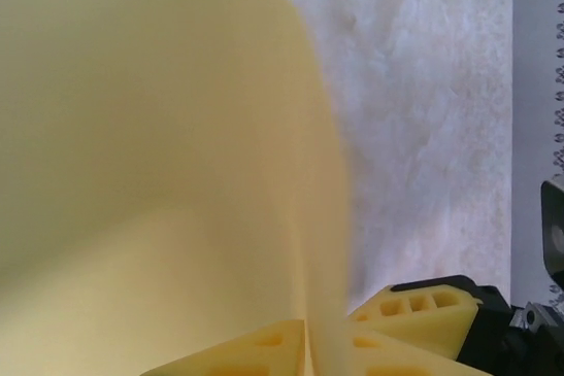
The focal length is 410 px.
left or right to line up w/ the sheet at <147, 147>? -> Left.
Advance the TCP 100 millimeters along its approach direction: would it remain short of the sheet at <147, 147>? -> No.
